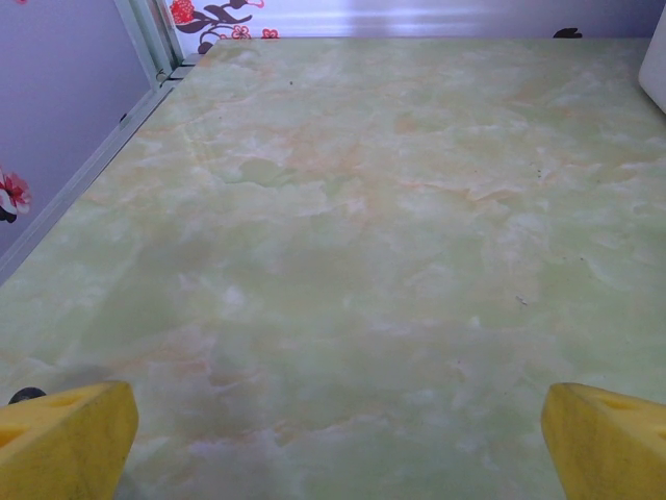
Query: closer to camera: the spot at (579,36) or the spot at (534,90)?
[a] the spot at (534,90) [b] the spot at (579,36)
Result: [a]
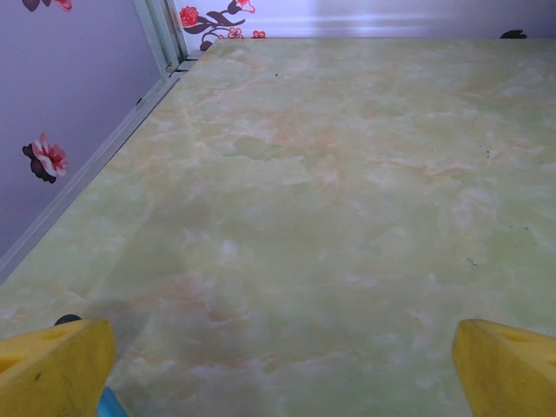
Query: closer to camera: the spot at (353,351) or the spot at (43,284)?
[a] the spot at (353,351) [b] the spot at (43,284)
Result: [a]
